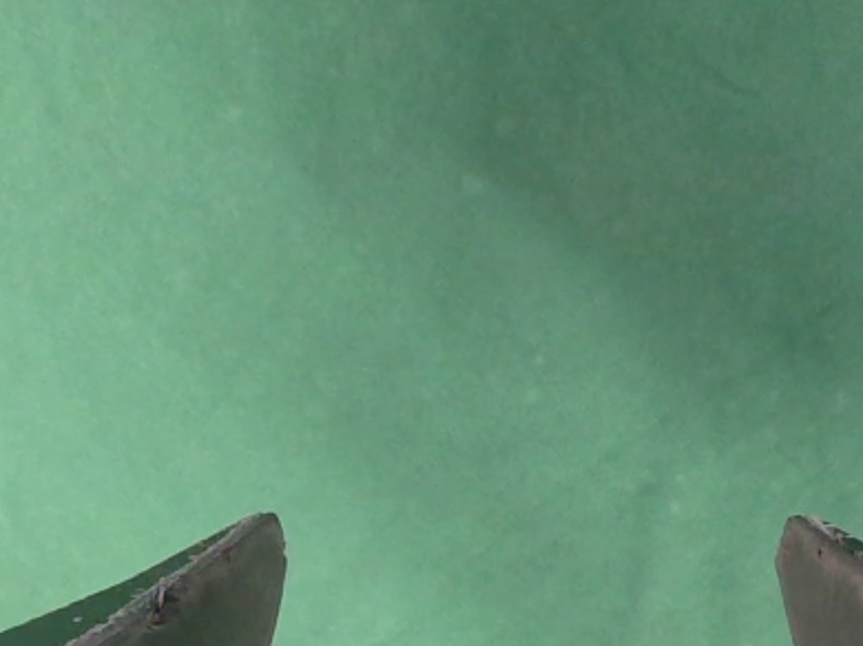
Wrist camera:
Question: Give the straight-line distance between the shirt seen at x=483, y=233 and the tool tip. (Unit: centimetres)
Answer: 7.4

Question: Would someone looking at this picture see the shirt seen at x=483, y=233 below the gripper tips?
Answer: no

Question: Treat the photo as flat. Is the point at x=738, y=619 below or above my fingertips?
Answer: below

